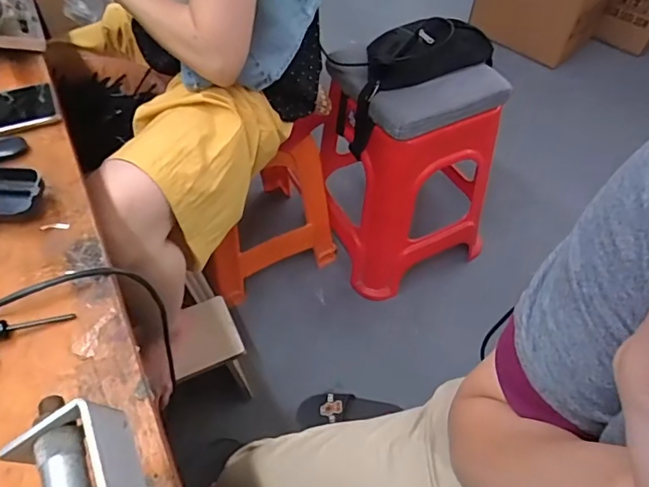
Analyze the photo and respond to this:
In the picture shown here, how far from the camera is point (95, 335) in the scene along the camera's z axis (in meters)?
0.380

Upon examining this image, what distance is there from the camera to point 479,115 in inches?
38.32

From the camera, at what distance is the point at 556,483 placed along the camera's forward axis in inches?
8.12

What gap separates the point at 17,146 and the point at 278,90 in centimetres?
39.8

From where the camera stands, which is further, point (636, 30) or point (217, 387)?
point (636, 30)

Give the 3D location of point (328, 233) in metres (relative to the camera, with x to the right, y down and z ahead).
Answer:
(0.010, -0.025, 1.226)

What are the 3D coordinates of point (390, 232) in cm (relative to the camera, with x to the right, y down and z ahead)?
(15.2, -2.5, 111.5)

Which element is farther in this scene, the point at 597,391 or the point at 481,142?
the point at 481,142

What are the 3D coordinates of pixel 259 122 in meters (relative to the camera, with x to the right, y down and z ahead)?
(-0.102, -0.189, 0.760)

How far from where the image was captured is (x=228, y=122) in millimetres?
710

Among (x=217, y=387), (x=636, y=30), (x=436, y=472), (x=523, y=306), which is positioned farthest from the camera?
(x=636, y=30)

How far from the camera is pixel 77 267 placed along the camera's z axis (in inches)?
16.63

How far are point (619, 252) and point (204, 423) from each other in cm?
94.4

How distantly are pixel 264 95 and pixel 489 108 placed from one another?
1.554ft

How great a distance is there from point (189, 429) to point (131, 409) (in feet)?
2.316

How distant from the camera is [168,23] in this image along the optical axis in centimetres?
63.4

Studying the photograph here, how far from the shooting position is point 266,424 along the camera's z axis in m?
1.051

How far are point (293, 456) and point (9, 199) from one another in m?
0.378

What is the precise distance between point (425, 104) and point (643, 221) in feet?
2.496

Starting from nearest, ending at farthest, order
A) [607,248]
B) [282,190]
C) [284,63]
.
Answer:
[607,248]
[284,63]
[282,190]

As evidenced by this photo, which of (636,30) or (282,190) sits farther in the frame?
(636,30)

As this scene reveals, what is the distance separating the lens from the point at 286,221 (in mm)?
1562

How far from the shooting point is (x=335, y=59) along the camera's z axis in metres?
1.008
